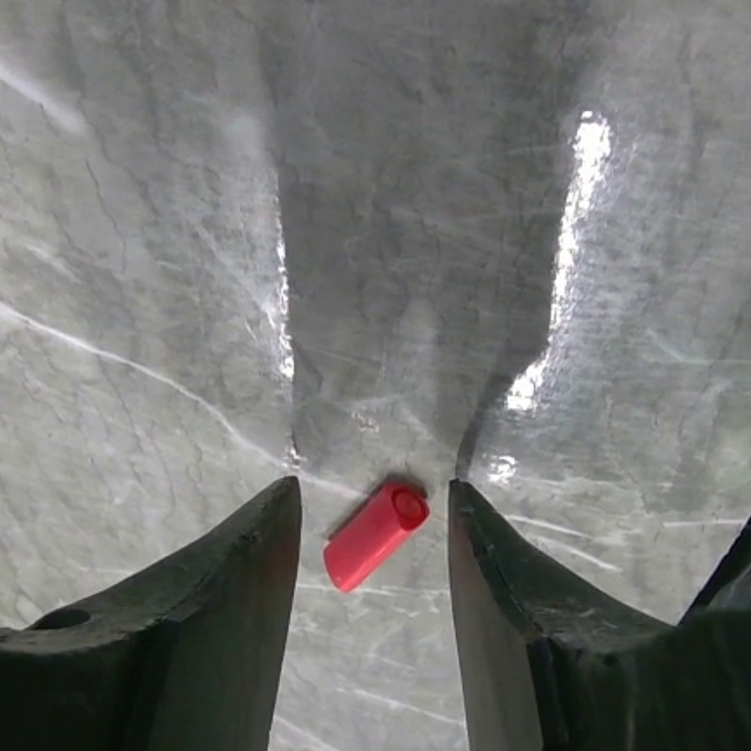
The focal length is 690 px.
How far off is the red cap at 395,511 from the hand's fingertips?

0.7 cm.

